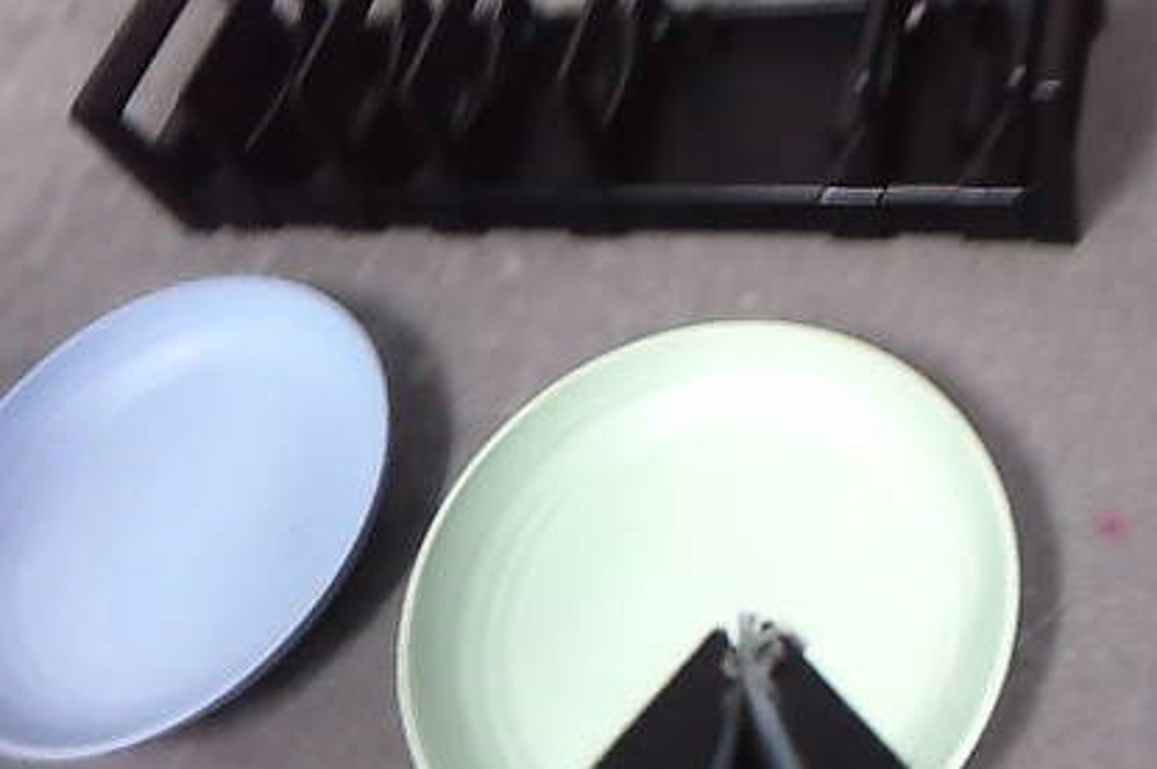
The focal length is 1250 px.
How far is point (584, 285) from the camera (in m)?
0.505
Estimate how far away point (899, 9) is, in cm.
47.1
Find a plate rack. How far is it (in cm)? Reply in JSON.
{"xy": [611, 62], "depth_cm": 53.4}
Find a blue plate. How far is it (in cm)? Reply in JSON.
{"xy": [146, 508], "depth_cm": 50.1}
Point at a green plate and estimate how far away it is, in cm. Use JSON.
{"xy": [712, 561], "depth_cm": 42.6}
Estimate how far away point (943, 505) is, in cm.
40.6
